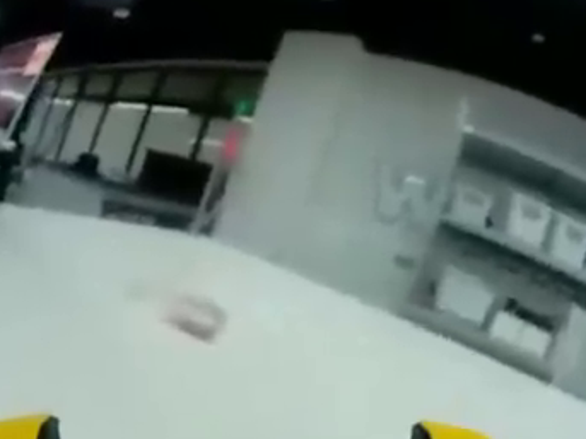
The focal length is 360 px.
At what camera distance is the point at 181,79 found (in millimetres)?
4175

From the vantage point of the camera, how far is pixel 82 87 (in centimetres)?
453.2

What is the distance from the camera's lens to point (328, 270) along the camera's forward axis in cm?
293.3

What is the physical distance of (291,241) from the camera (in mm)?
3000

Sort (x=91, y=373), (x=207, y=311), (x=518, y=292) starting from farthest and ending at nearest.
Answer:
(x=518, y=292) → (x=207, y=311) → (x=91, y=373)

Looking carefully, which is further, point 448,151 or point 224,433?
point 448,151

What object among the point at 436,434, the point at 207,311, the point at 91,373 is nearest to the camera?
the point at 436,434

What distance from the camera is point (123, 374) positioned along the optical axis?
0.23 metres

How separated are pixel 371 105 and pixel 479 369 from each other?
2.68 meters

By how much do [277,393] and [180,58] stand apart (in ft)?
14.90

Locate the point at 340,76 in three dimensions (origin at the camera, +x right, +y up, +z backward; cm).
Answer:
(46.2, 126.8, -303.1)

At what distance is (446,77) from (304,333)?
309.5 cm

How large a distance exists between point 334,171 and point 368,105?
0.69 meters

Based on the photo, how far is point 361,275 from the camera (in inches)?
112.32

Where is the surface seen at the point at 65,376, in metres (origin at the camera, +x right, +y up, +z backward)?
(-0.153, -0.107, -0.195)

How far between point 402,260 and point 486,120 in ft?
4.71

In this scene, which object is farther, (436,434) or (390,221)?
(390,221)

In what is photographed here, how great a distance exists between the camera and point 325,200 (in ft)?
10.01

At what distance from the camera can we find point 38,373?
0.597 ft

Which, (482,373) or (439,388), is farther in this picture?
(482,373)

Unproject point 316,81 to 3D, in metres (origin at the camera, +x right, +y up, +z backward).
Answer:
(0.252, 1.239, -3.094)

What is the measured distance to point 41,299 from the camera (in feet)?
0.94

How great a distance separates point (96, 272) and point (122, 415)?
0.31 metres
